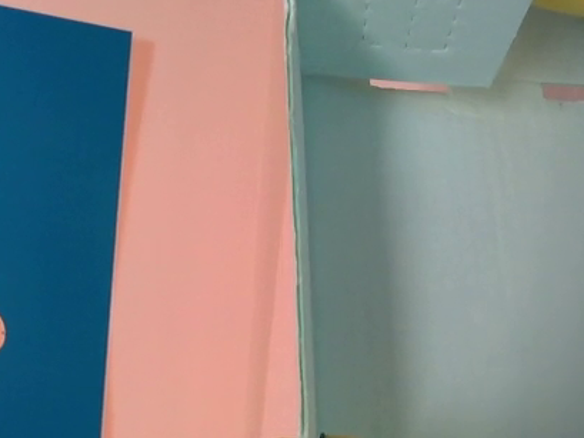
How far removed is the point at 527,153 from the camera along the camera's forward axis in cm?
15.3

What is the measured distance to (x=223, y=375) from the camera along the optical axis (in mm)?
459

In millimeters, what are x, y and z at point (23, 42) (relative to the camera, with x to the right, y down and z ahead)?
(-189, -124, 408)

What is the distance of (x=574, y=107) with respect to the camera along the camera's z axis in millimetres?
158

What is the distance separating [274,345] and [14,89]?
0.880 feet

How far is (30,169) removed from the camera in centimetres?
41.0

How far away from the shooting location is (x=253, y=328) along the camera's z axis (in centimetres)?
46.5

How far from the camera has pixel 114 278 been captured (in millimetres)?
430

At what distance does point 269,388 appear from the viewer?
0.45 meters

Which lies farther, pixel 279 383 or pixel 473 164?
pixel 279 383

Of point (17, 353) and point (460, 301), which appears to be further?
point (17, 353)

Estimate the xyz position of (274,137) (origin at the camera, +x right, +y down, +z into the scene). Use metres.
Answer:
(-0.014, -0.066, 0.466)

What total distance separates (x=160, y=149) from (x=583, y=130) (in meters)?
0.34

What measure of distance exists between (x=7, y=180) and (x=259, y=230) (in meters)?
0.19

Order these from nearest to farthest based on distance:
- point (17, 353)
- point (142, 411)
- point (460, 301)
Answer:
1. point (460, 301)
2. point (17, 353)
3. point (142, 411)

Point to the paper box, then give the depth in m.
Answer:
[504,290], 0.144 m

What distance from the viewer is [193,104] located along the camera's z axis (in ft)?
1.47

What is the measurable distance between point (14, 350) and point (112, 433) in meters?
0.10
